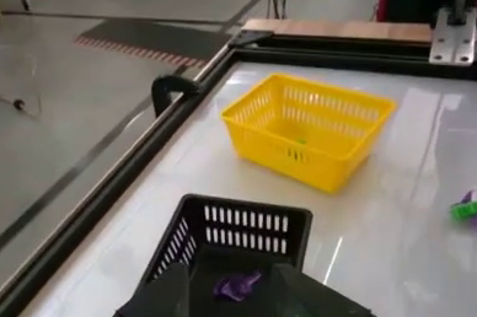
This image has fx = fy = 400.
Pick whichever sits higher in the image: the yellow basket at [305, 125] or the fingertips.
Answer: The yellow basket at [305, 125].
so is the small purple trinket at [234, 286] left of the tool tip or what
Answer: No.
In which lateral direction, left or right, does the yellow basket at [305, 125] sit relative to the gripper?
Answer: Right.
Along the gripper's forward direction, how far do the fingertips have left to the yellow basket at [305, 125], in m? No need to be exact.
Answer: 0.39 meters.
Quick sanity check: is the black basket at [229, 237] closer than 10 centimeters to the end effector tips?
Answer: No.
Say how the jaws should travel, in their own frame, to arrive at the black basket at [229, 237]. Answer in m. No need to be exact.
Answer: Right by 0.02 meters, down by 0.09 meters, forward by 0.23 meters.
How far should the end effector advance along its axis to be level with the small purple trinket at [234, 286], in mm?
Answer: 199 millimeters.
